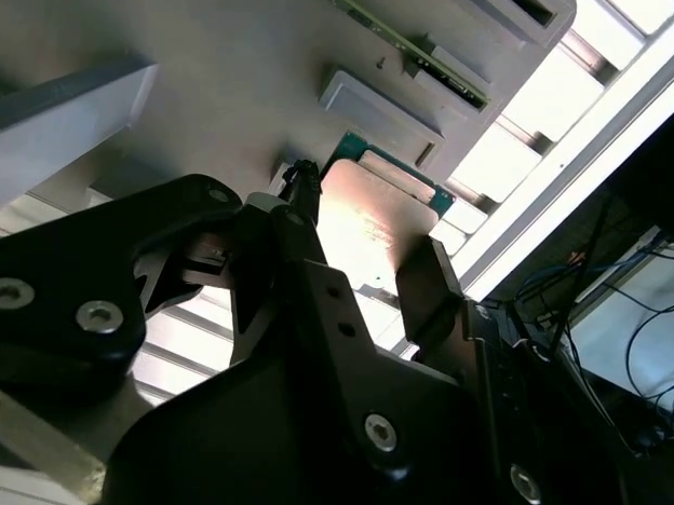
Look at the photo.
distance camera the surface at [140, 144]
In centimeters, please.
20.5 centimeters
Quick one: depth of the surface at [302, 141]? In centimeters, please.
20.5 centimeters
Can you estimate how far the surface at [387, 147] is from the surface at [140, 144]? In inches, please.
4.6 inches
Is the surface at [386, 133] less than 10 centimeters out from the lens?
no
